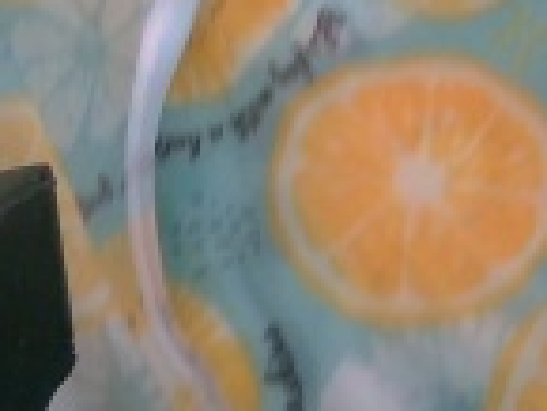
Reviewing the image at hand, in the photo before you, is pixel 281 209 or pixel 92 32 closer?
pixel 281 209

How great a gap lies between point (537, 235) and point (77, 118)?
9.0 cm

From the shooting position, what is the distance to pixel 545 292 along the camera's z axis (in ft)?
0.44

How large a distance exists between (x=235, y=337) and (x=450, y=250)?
0.04 m

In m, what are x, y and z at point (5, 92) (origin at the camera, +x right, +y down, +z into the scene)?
(-0.052, -0.023, 0.170)

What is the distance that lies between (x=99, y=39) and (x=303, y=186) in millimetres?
55

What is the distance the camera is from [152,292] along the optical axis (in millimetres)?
146

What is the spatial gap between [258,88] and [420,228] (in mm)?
41

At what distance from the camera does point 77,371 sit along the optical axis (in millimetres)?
146

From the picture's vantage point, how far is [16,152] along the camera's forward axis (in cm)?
16.5

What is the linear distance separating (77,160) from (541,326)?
89 millimetres

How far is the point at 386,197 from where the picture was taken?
14.5 centimetres

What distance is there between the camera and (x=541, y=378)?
0.13 meters

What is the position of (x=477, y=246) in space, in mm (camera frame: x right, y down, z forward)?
(35, 7, 139)

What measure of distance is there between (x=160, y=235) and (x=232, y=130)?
2.3cm

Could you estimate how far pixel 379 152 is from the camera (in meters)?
0.15

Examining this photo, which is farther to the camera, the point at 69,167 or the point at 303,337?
the point at 69,167

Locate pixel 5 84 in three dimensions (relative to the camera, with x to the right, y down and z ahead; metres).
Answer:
(-0.052, -0.024, 0.170)

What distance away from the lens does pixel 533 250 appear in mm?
137

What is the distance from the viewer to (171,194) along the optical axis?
0.15 metres
